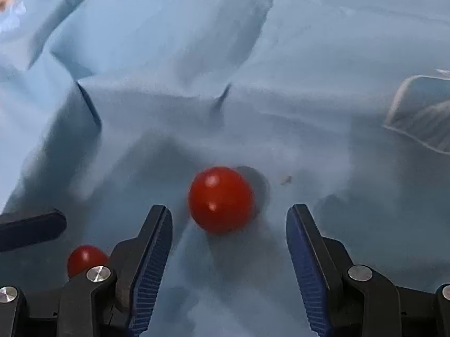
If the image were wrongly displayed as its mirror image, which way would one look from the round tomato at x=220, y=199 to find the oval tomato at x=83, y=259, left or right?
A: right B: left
A
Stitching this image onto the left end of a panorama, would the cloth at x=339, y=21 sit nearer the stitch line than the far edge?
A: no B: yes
B
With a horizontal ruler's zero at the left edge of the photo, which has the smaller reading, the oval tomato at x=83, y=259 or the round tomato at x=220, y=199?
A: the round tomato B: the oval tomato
B
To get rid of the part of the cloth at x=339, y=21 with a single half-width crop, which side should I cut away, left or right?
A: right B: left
A
